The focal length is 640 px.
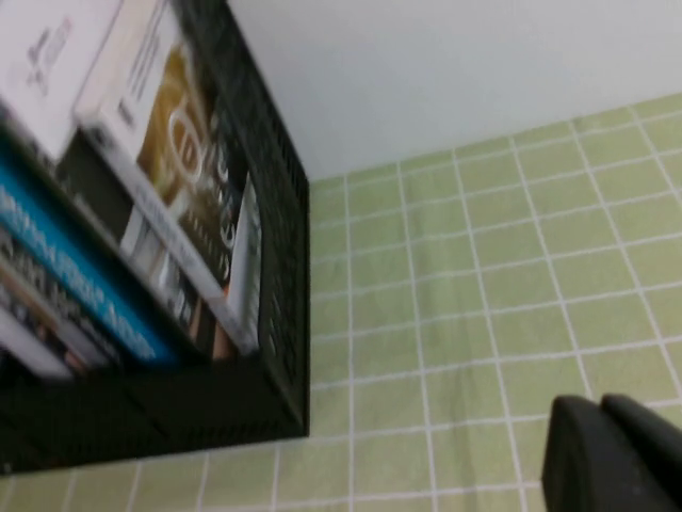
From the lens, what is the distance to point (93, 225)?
298 mm

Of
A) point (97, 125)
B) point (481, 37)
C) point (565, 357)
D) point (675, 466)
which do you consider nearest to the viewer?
point (675, 466)

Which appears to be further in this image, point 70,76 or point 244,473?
point 244,473

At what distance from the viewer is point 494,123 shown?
1.763 ft

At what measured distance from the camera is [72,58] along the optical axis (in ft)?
0.960

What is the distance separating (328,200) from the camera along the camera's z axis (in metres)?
0.554

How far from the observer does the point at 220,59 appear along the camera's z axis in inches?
15.86

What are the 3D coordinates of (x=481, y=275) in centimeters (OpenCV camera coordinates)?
(10.5, 0.8, 45.7)

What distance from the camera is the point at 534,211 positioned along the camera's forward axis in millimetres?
482

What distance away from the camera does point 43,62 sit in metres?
0.274

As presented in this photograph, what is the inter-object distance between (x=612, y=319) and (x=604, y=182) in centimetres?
12.2

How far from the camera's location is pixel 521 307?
432mm

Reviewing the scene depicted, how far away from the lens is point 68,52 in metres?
0.291

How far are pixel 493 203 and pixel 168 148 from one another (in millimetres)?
272

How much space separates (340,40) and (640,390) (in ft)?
1.019

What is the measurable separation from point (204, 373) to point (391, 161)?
0.959 ft

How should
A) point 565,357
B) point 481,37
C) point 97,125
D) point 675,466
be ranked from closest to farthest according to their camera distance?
point 675,466 → point 97,125 → point 565,357 → point 481,37

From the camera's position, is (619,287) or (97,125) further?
(619,287)

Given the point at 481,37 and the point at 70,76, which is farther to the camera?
the point at 481,37

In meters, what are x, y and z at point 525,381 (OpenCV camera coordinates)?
(0.118, 0.072, 0.396)

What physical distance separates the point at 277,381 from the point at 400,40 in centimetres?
27.1

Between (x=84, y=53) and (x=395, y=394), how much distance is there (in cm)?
26.4

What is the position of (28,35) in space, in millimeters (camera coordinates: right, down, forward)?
(-127, -96, 271)
